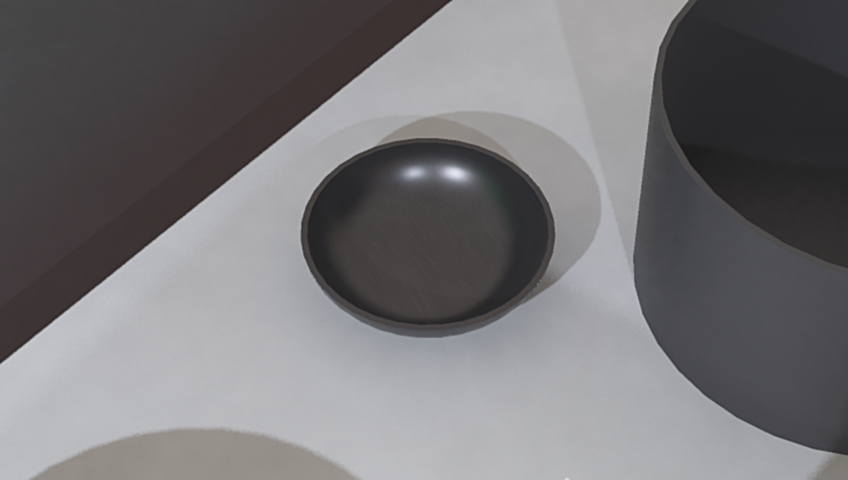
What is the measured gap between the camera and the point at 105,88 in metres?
0.742

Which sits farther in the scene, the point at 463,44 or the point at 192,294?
the point at 463,44

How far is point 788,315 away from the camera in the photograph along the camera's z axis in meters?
0.598

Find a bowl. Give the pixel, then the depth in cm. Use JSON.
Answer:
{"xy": [427, 237], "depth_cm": 72.5}

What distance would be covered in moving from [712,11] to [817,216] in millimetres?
118

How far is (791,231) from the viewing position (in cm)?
72.7

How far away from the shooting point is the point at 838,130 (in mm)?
770

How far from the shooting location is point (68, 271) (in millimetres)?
792

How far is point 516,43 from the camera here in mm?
818

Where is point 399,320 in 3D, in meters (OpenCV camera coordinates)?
(-0.011, 0.036, 0.690)

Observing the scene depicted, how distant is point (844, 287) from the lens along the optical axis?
0.572m

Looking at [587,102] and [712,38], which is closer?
[712,38]

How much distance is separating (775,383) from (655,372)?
2.48 inches

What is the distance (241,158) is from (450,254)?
19.4cm

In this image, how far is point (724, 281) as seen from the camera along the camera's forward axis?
2.009ft

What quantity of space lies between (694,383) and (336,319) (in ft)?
0.527

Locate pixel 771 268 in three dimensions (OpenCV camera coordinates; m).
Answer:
(0.131, 0.011, 0.586)
